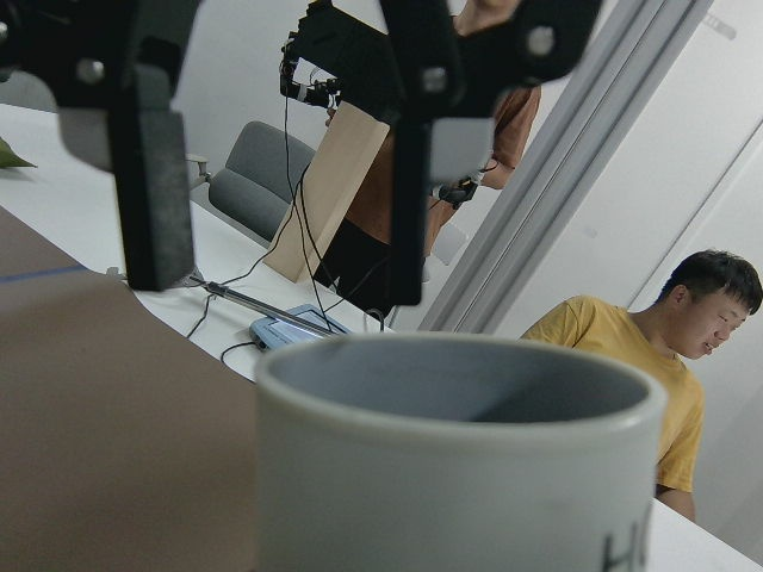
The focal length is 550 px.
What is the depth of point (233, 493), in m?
0.445
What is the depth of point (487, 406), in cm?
16.0
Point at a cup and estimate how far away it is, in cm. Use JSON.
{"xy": [420, 452], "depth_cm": 8.8}
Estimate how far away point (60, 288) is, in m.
0.576
